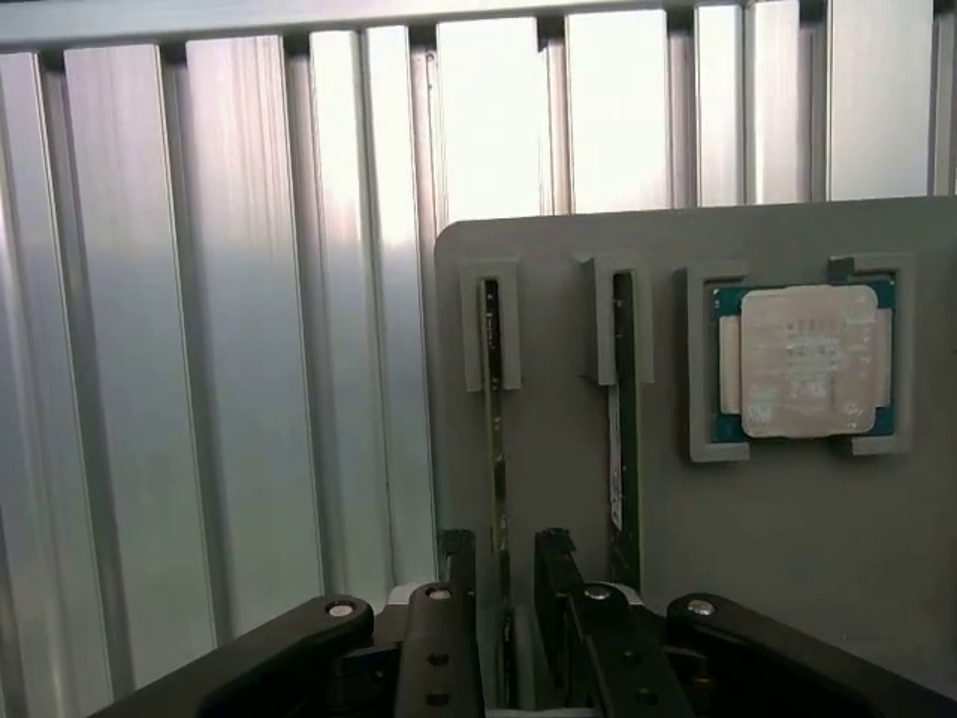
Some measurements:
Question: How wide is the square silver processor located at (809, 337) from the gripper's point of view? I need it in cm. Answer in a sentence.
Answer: The true width of the square silver processor located at (809, 337) is 3.9 cm.

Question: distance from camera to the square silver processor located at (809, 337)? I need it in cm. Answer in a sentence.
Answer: From the lens, the square silver processor located at (809, 337) is about 16.6 cm away.

